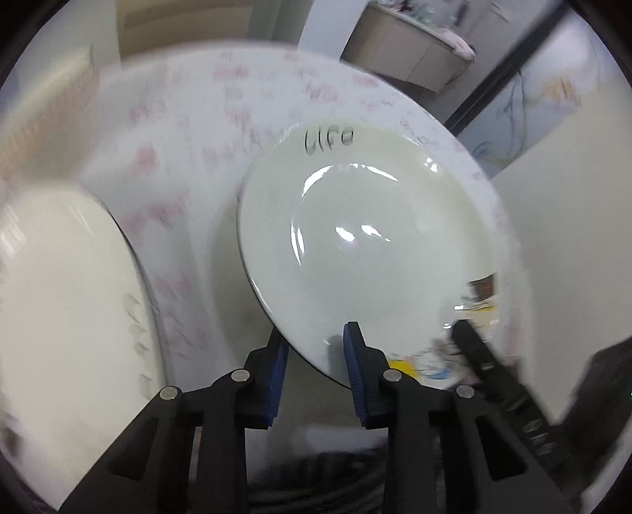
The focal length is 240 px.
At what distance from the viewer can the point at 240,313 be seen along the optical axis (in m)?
0.145

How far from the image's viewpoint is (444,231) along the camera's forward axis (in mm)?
188

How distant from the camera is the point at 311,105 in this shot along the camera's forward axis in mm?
230

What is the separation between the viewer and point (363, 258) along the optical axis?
161 millimetres

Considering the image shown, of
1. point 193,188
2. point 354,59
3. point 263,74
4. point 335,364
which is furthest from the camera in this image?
point 354,59

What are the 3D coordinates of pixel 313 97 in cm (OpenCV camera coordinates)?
(-0.3, -20.0, 23.7)

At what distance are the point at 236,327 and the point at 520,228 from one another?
0.441 m

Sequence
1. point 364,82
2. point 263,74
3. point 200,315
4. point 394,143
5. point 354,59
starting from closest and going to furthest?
point 200,315 → point 394,143 → point 263,74 → point 364,82 → point 354,59

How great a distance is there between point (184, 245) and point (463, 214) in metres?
0.226

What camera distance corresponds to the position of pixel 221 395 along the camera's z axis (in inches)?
2.55

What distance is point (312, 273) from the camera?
0.477 feet

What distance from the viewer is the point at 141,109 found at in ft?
0.537

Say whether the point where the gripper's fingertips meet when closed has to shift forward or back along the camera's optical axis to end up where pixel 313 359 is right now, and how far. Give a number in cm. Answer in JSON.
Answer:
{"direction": "back", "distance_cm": 2.9}

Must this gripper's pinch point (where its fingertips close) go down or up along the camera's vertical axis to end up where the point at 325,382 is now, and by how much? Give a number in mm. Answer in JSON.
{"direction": "down", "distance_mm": 37}

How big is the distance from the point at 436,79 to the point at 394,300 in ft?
5.710

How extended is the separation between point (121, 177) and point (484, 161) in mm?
1951

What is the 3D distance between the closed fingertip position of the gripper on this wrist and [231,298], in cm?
5.7

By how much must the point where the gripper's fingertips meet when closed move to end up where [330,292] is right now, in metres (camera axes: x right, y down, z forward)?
(0.009, -0.020, 0.014)

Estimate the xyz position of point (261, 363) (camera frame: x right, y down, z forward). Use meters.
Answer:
(-0.021, 0.037, 0.086)

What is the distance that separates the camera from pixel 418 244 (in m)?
0.179

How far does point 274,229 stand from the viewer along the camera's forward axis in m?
0.138

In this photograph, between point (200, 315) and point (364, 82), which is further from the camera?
point (364, 82)

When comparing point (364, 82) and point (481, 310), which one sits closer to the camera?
point (481, 310)

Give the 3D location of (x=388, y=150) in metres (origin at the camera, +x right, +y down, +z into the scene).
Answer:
(0.063, -0.101, 0.187)

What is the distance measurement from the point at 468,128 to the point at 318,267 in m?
1.924

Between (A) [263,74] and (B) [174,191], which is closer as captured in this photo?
(B) [174,191]

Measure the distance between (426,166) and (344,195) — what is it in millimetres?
90
